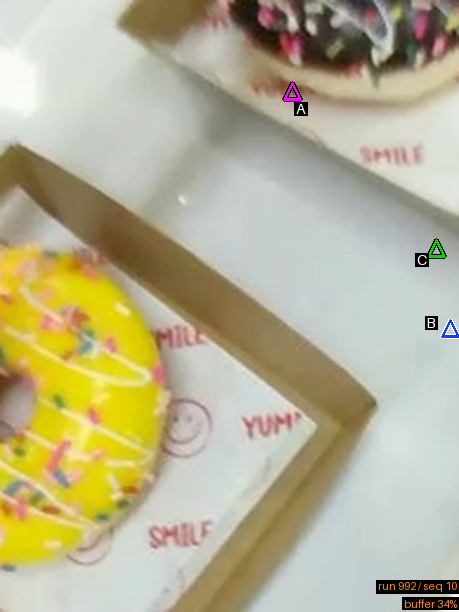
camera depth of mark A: 279 millimetres
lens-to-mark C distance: 259 millimetres
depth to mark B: 251 millimetres
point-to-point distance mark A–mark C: 70 millimetres
